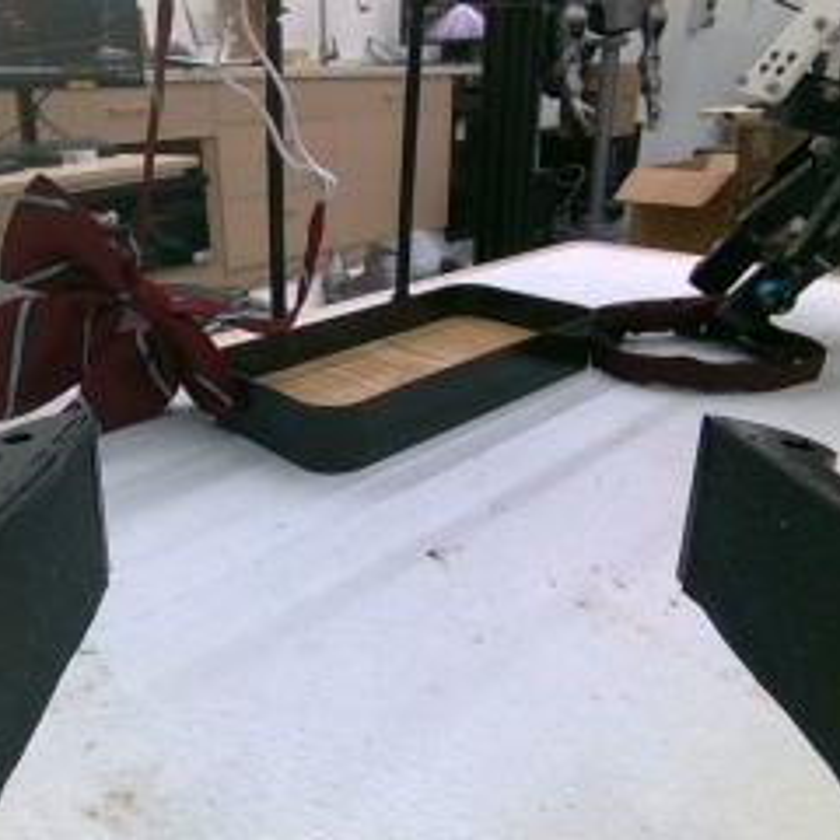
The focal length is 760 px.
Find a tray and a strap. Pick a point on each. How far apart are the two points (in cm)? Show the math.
Tray: pixel (397, 397), depth ≈ 31.6 cm
Strap: pixel (785, 362), depth ≈ 38.3 cm
Gap in the image plane ≈ 20.5 cm
Depth gap = 38.3 - 31.6 = 6.7 cm
Total distance = √(gap in the image plane² + depth gap²) = √(20.5² + 6.7²) = 21.6 cm
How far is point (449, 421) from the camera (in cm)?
34.4
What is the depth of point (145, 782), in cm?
17.8
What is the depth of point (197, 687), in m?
0.205
